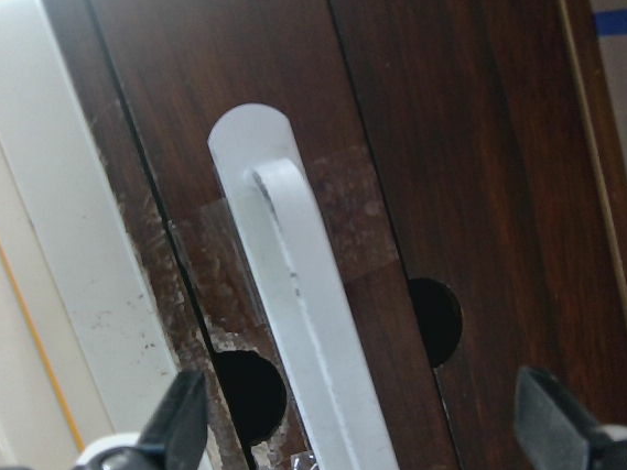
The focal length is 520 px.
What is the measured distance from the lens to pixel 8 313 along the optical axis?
0.575 feet

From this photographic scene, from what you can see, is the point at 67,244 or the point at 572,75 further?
the point at 572,75

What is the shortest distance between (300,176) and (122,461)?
94 millimetres

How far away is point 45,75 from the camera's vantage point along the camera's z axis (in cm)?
17.3

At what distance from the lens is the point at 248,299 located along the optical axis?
0.189 m

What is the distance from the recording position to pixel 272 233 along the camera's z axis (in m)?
0.179

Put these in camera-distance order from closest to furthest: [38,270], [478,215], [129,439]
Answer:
1. [129,439]
2. [38,270]
3. [478,215]

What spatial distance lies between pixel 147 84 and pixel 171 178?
3.3 centimetres

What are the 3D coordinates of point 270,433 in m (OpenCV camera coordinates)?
(-0.016, 0.075, 0.195)

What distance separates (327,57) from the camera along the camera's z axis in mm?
191

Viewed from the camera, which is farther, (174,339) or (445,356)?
(445,356)

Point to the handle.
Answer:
(307, 345)

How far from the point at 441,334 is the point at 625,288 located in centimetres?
9.1

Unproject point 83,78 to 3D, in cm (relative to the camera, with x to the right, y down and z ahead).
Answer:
(-7.6, -5.2, 17.2)

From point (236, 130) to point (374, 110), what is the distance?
0.054 meters

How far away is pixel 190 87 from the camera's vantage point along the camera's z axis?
0.590 ft

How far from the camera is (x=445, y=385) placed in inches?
8.35

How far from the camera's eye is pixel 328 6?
7.48 inches
